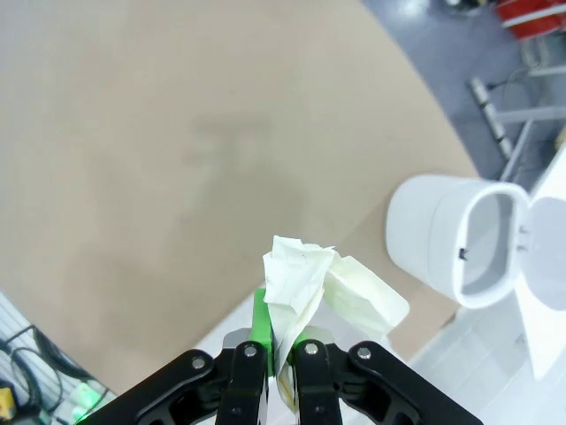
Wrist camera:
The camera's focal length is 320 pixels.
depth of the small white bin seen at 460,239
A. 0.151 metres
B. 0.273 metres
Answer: B.
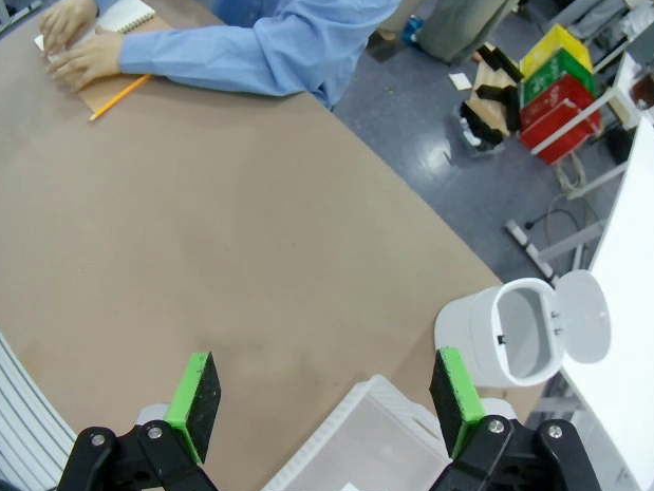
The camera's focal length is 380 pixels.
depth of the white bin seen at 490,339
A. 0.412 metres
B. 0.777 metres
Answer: A.
